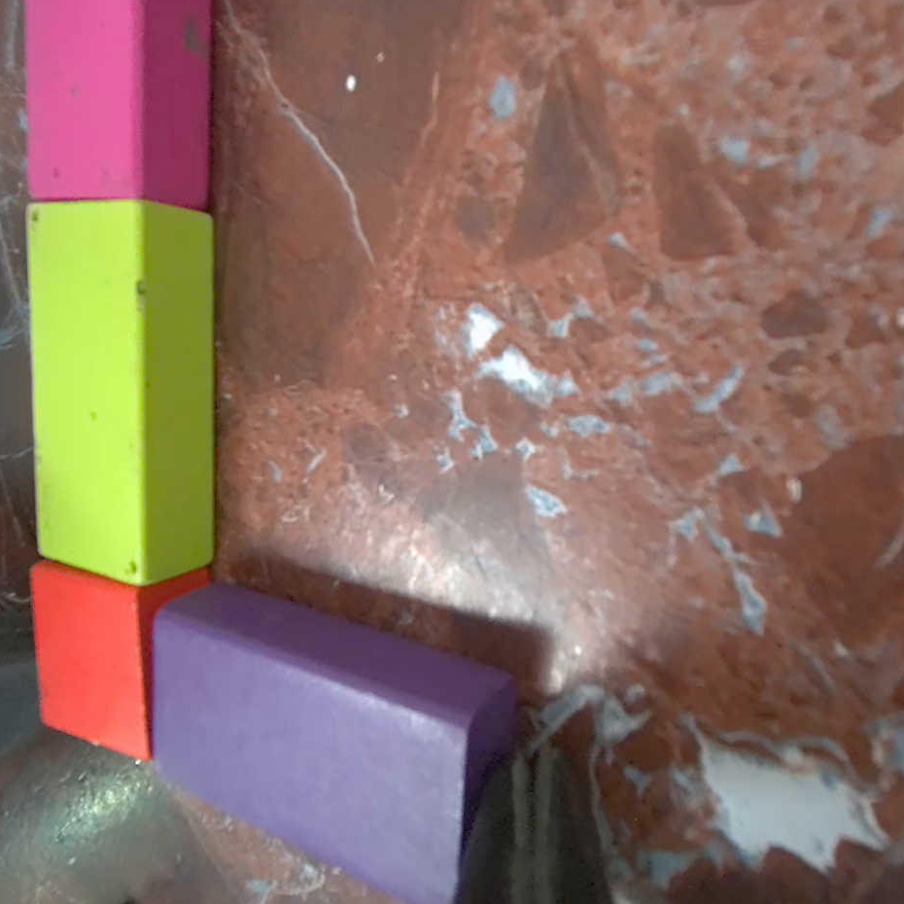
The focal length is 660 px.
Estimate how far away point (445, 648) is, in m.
0.103
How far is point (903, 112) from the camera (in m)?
0.073
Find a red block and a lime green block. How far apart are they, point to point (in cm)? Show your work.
Red block: pixel (90, 612), depth ≈ 11.6 cm
Lime green block: pixel (117, 257), depth ≈ 10.6 cm
Gap across the image ≈ 5.7 cm
Depth gap = 11.6 − 10.6 = 1.0 cm
Straight-line distance = √(gap across the image² + depth gap²) = √(5.7² + 1.0²) = 5.8 cm
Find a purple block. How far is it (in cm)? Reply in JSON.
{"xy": [344, 734], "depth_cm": 9.4}
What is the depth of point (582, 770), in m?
0.095
